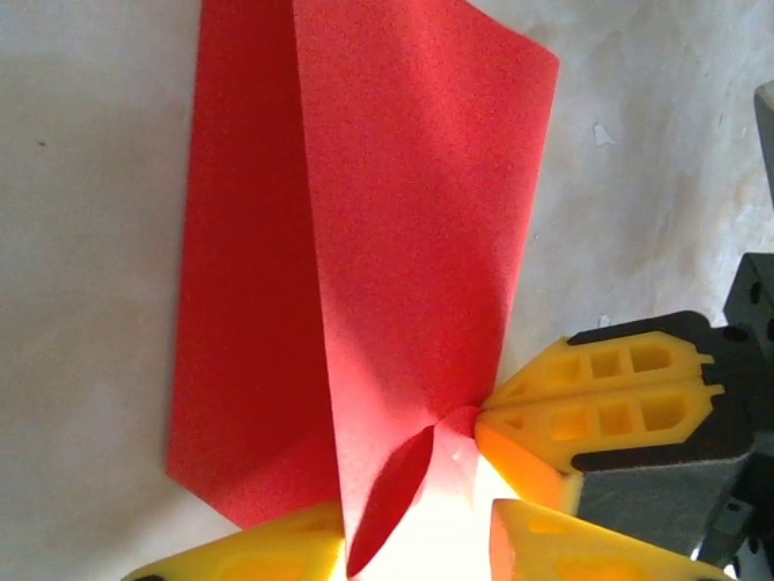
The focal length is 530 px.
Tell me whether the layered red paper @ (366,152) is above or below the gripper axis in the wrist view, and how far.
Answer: Up 6 cm.
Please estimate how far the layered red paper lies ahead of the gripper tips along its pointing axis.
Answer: About 4 cm.
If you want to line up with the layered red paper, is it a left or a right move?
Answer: Left.
